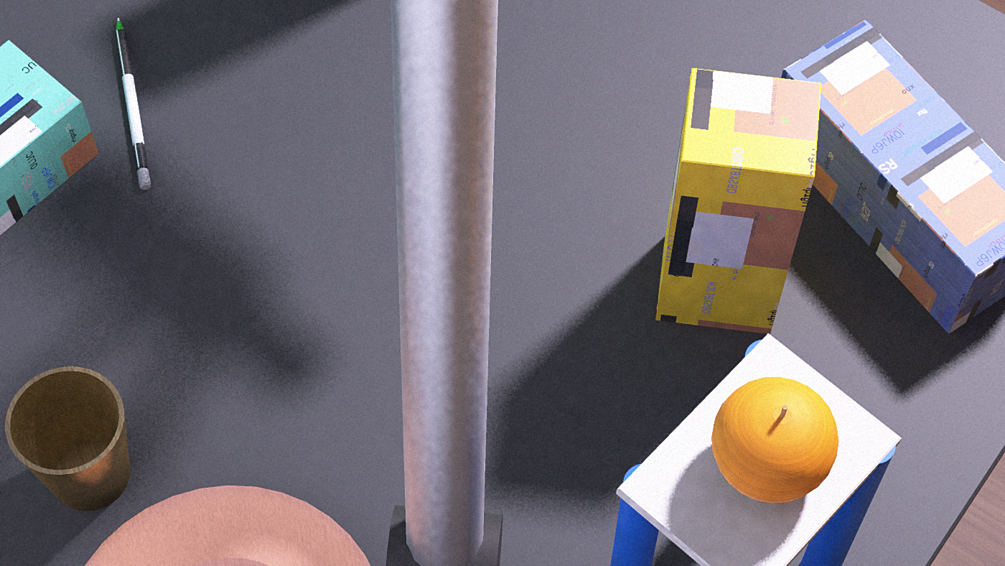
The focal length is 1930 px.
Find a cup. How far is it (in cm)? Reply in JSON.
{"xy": [72, 436], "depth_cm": 121.1}
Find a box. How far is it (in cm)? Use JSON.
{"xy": [908, 174], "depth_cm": 122.7}
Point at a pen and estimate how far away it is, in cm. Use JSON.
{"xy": [132, 107], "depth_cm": 133.5}
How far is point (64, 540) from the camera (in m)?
1.19
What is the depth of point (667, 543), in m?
1.19
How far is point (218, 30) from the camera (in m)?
1.38
